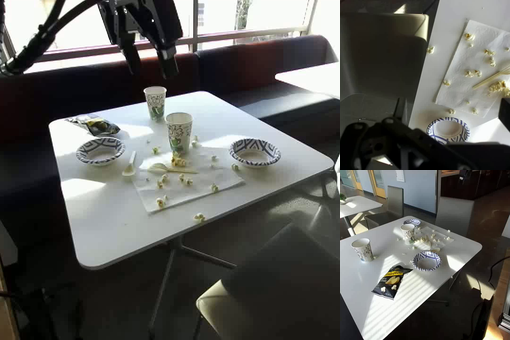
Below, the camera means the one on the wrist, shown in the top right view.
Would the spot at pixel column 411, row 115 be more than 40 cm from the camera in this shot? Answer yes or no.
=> yes
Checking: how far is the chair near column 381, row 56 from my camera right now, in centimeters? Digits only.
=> 81.6
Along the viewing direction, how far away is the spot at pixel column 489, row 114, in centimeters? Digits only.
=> 58.6
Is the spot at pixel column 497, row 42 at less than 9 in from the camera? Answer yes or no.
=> no
